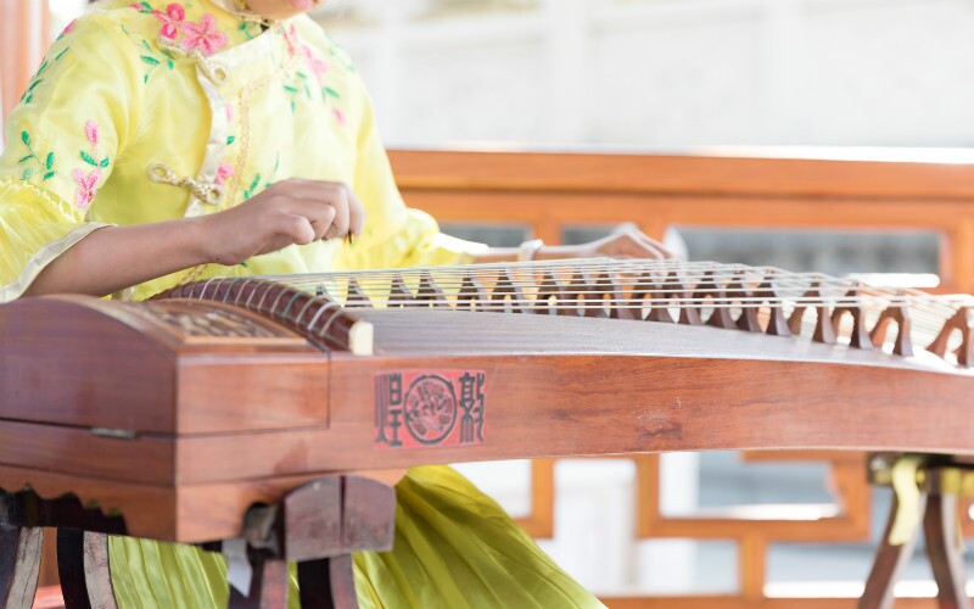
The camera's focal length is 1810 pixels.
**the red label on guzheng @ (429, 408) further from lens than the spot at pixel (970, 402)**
No.

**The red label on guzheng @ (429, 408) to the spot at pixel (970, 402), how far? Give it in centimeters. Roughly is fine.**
88cm.

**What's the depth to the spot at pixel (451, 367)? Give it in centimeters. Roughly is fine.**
184cm.

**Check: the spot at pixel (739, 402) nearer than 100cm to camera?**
No.

